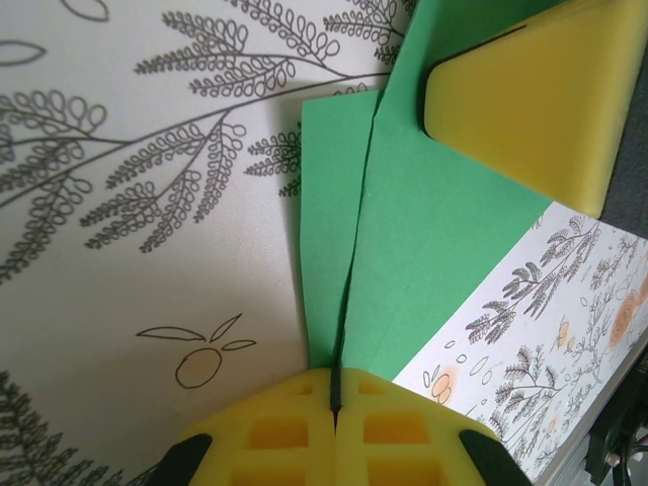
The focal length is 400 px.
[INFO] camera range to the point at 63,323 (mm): 57
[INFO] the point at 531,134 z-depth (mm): 70
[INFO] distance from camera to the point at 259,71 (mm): 65
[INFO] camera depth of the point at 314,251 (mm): 81
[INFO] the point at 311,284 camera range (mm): 83
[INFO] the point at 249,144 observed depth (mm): 67
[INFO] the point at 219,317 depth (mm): 72
